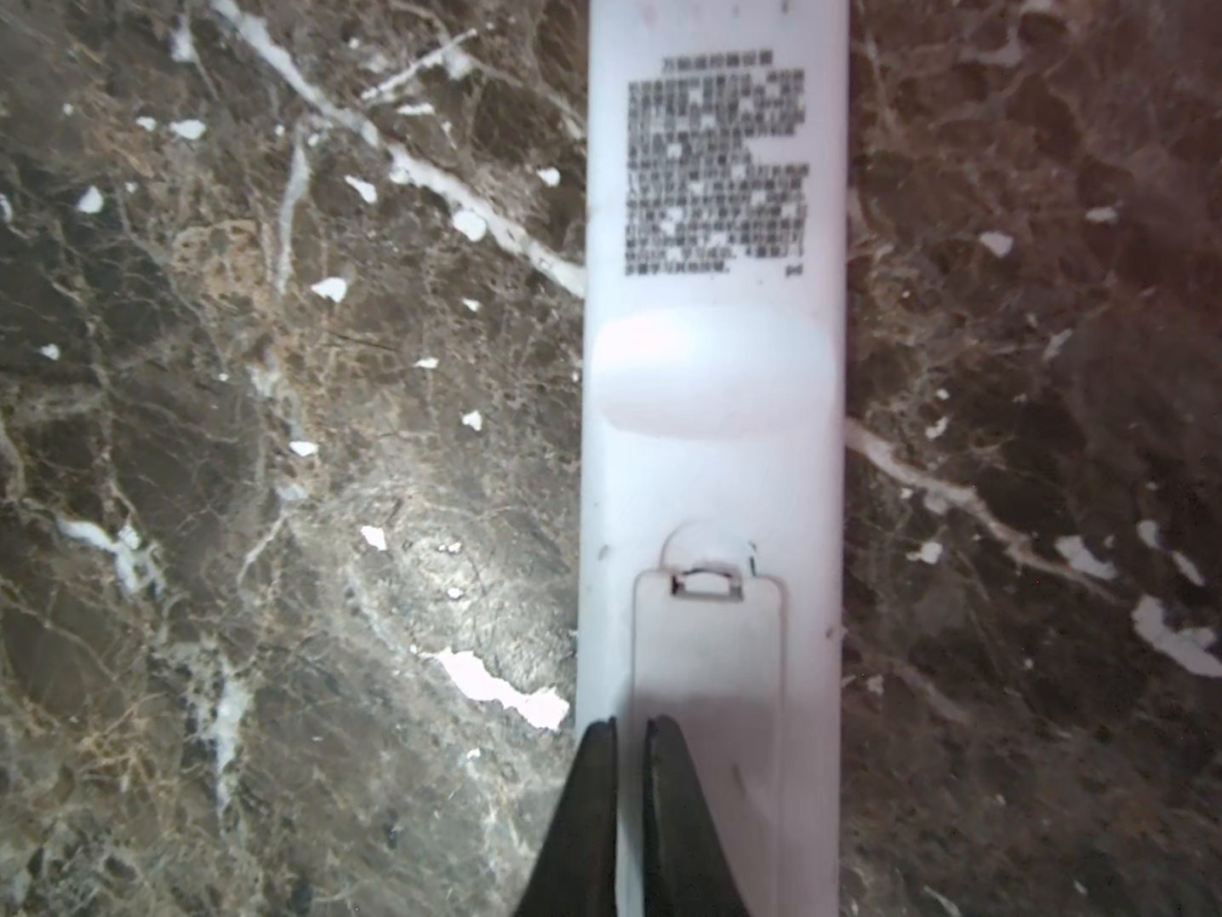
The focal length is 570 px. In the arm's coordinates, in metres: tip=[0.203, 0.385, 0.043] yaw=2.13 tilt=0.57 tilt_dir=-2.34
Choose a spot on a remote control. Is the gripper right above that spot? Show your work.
Remote control: at (715, 390)
Spot straight below the gripper: (640, 692)
Gap right in the image ~ 0.016 m
Gap up in the image ~ 0.056 m
Image right, in the arm's axes = (cos(yaw), sin(yaw)) = (cos(2.13), sin(2.13)) = (-0.531, 0.848)
Image up, in the arm's axes = (-sin(yaw), cos(yaw)) = (-0.848, -0.531)
Move = gap right * image right + gap up * image up = 0.016 * (-0.531, 0.848) + 0.056 * (-0.848, -0.531) = (-0.056, -0.016) m
New position = tip + move = (0.203, 0.385) + (-0.056, -0.016) = (0.147, 0.369) m
Length of the move = sqrt((-0.056)**2 + (-0.016)**2) = 0.058 m
Lined up (within 0.02 m)? 0.058 >= 0.02, so no
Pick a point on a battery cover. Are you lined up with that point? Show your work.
Battery cover: at (719, 656)
Spot straight below the gripper: (640, 692)
Gap right in the image ~ 0.017 m
Gap up in the image ~ 0.013 m
Image right, in the arm's axes = (cos(yaw), sin(yaw)) = (cos(2.13), sin(2.13)) = (-0.531, 0.848)
Image up, in the arm's axes = (-sin(yaw), cos(yaw)) = (-0.848, -0.531)
Move = gap right * image right + gap up * image up = 0.017 * (-0.531, 0.848) + 0.013 * (-0.848, -0.531) = (-0.020, 0.008) m
New position = tip + move = (0.203, 0.385) + (-0.020, 0.008) = (0.183, 0.393) m
Length of the move = sqrt((-0.020)**2 + 0.008**2) = 0.022 m
Lined up (within 0.02 m)? 0.022 >= 0.02, so no
